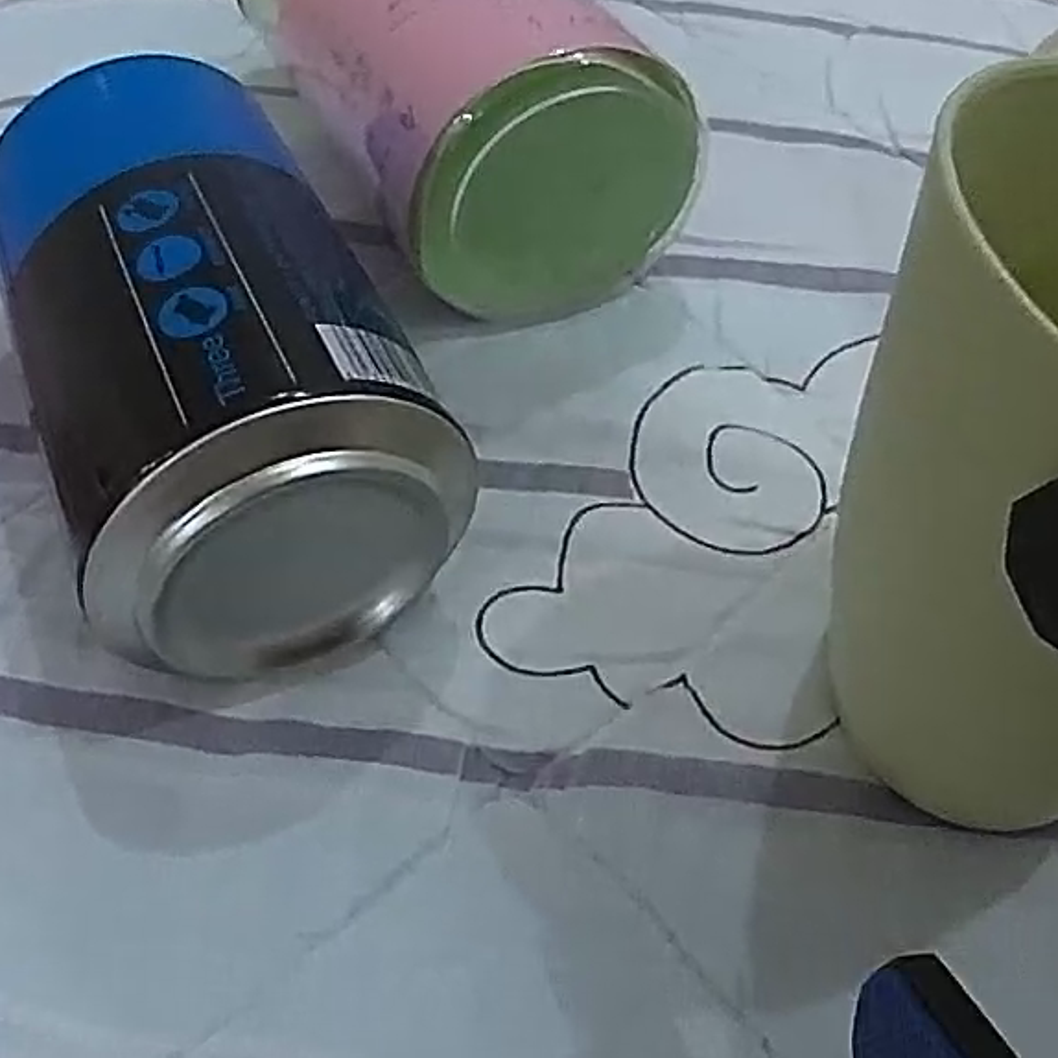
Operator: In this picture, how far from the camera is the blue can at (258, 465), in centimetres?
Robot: 15.1 cm
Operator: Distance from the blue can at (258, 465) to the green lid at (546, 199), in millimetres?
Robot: 97 mm
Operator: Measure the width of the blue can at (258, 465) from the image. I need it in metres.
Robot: 0.057 m
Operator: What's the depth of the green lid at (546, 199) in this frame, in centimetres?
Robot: 20.8 cm
